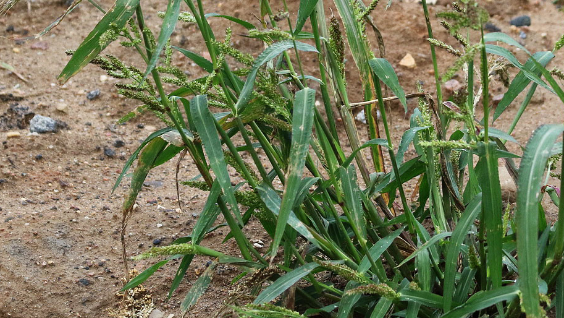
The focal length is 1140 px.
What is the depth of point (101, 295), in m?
1.14
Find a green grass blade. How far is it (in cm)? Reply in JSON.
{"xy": [530, 224], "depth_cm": 82.1}
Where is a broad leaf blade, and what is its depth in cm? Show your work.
Pixel: (295, 159)
Edge pixels: (271, 259), (308, 88)
Span in the image = √((308 - 271)² + (259 - 88)²) = 175 px
Physical span ≈ 13.5 cm
Depth = focal length × physical span / span in the image = 1140 × 13.5 / 175 = 87.9 cm
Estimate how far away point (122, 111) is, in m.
1.47
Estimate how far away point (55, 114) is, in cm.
143.5
